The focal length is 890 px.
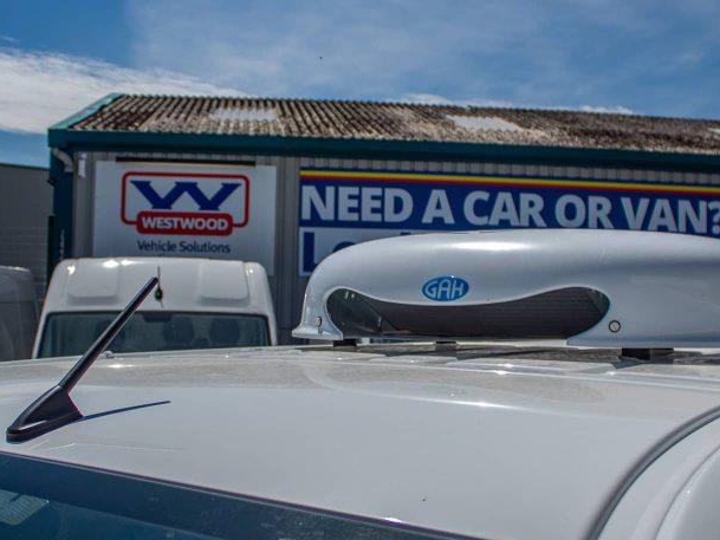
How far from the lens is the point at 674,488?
1191mm

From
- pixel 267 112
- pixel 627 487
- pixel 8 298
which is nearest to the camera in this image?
pixel 627 487

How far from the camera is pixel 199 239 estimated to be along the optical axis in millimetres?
12505

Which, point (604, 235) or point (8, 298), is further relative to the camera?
point (8, 298)

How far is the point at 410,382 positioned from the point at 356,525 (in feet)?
2.23

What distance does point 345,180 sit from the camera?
1279 centimetres

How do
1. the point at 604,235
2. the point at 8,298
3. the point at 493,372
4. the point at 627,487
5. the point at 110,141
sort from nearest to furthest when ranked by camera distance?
the point at 627,487, the point at 493,372, the point at 604,235, the point at 8,298, the point at 110,141

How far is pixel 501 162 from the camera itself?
13.1 meters

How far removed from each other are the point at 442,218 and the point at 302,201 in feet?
6.66

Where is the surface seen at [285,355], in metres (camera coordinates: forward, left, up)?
(2.81, 0.24, -0.27)

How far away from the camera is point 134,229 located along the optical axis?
40.7 feet

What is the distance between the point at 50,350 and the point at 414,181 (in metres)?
7.00

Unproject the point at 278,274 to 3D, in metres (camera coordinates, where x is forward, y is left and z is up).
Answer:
(12.67, 1.16, -0.07)

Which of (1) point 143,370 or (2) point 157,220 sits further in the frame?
(2) point 157,220

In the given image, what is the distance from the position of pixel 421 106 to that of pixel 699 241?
16.6 meters

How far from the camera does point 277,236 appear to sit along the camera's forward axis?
1265cm

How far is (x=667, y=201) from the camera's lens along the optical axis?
1366 centimetres

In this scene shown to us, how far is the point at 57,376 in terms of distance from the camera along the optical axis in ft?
6.86

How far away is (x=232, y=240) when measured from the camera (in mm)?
12542

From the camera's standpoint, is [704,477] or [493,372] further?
[493,372]

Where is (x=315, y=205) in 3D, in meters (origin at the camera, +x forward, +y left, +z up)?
(12.74, 0.64, 0.93)

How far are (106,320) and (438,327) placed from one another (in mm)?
4871

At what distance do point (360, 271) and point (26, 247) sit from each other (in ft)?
65.7
